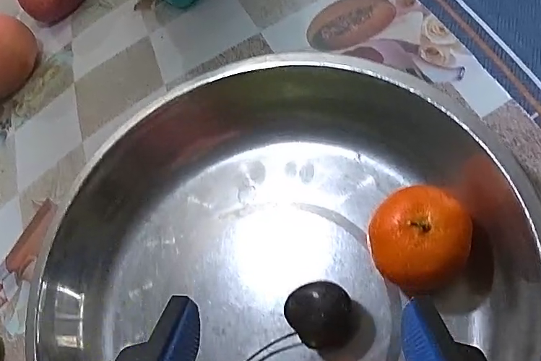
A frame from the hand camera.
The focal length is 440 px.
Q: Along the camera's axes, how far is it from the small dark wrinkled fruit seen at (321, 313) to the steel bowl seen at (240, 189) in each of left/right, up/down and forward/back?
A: Left by 37 mm, up by 47 mm, forward by 54 mm.
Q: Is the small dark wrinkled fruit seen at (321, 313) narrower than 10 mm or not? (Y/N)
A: N.
